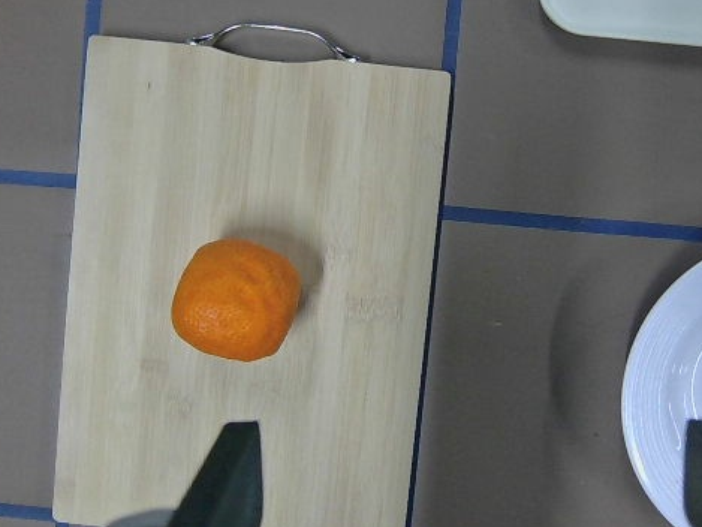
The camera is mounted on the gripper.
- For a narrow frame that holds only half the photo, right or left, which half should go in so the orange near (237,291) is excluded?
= right
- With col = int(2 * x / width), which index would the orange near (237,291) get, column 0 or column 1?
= column 0
